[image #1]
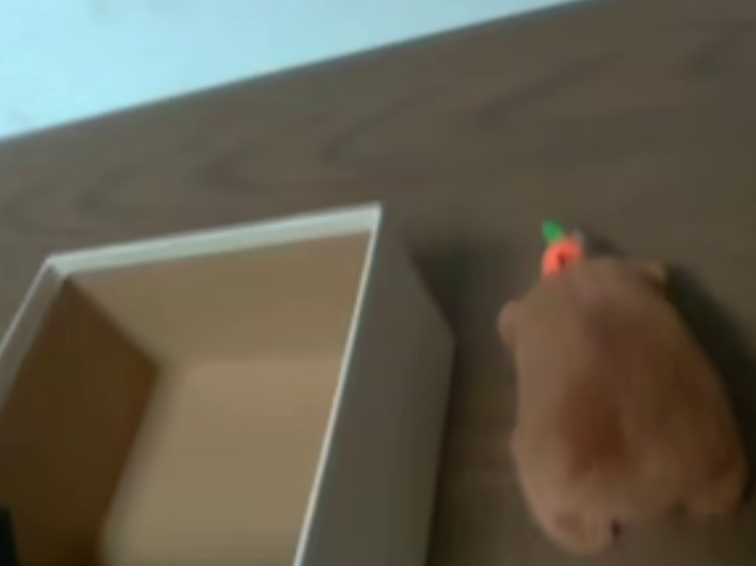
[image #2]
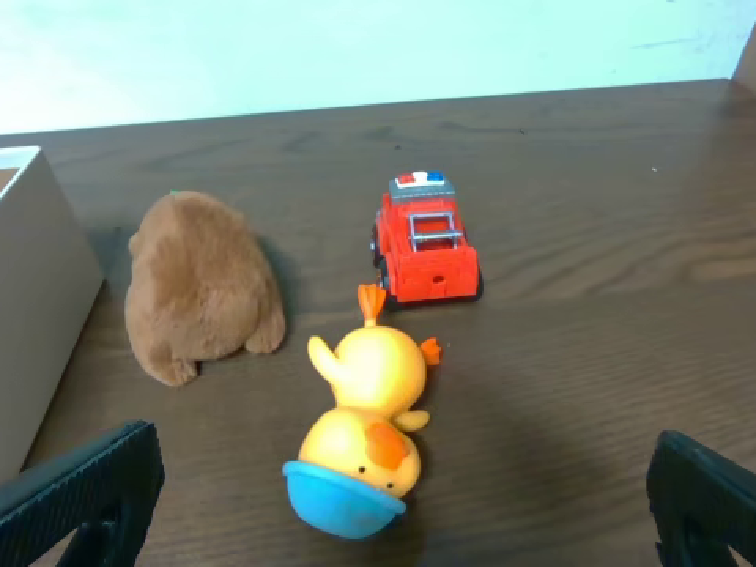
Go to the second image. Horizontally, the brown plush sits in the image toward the left.
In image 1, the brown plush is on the right.
